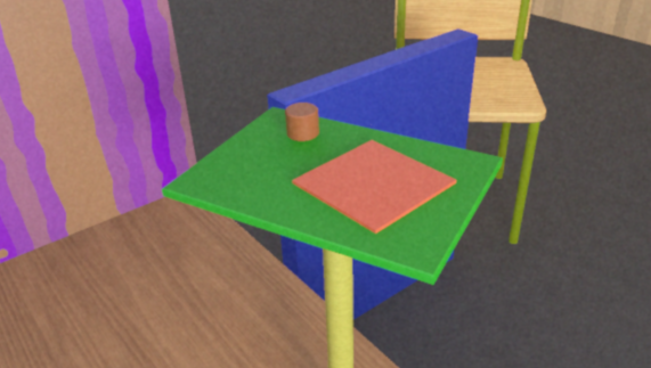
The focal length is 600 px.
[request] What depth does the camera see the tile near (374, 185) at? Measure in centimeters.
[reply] 43 centimeters or so.
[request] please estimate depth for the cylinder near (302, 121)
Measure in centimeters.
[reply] Close to 48 centimeters.
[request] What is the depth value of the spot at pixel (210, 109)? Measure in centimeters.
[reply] 278 centimeters.
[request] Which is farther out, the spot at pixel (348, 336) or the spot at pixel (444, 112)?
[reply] It's the spot at pixel (444, 112).
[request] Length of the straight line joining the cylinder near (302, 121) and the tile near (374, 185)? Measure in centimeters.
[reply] About 9 centimeters, straight-line.
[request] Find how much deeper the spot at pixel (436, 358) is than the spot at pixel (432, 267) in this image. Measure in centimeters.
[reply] I'd say 117 centimeters.
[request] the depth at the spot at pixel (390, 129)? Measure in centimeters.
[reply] Maybe 140 centimeters.
